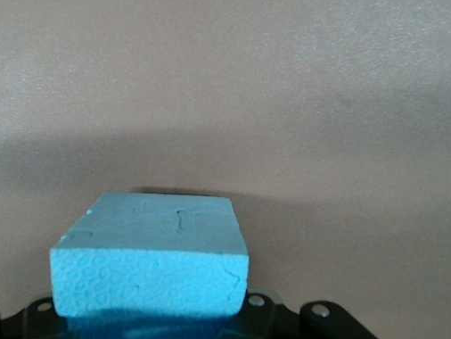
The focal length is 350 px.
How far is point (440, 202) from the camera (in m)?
0.161
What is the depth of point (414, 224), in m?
0.163
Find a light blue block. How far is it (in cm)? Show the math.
Location: (144, 253)
Opposite edges: (50, 254), (248, 256)
Span in pixels = sqrt((248 - 50)^2 + (256 - 254)^2) = 198 px
Actual span: about 5.9 cm
Depth = focal length * actual span / span in pixels = 350 * 5.9 / 198 = 10.4 cm
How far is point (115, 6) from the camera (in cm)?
16.7
